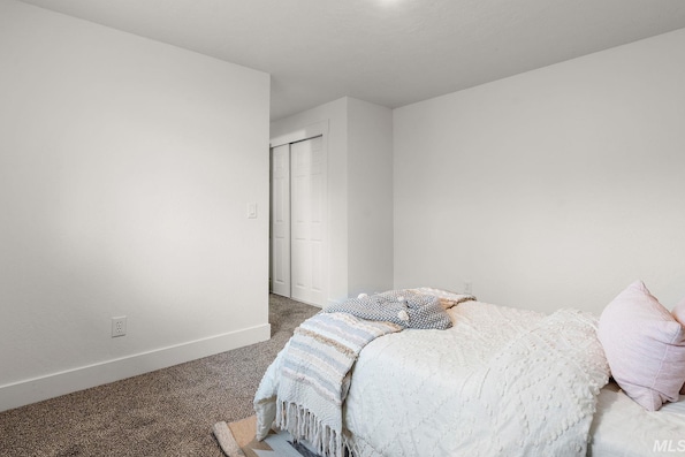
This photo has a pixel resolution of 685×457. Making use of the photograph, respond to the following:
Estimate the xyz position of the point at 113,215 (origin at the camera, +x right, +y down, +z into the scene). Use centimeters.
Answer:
(-153, -8, 246)

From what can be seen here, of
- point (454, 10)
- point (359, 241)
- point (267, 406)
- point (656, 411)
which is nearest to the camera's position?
point (656, 411)

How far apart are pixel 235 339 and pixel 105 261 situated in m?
1.14

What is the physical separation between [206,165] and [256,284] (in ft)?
3.53

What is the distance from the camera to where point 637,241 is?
107 inches

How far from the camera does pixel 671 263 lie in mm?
2565

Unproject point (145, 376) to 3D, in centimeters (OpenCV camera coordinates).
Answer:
(-135, 102, 253)

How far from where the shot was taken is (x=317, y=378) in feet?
5.08

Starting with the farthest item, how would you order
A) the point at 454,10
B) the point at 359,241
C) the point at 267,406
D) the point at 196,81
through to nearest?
the point at 359,241 → the point at 196,81 → the point at 454,10 → the point at 267,406

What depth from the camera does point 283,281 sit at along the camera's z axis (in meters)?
4.92

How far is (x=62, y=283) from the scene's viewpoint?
2.29 metres

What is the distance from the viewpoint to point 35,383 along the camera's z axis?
2187mm

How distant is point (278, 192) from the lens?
5.00 m

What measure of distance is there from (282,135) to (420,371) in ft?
13.2

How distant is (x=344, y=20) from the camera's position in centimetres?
235

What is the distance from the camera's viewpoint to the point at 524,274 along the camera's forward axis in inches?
131

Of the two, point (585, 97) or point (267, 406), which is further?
point (585, 97)

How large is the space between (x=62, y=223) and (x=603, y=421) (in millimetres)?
2802

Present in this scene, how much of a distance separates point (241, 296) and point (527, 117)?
2964mm

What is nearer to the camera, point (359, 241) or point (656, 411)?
point (656, 411)

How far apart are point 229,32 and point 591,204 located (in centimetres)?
302

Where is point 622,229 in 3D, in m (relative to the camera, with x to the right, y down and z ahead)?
(2.14, 0.01, 2.78)

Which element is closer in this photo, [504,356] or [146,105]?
[504,356]
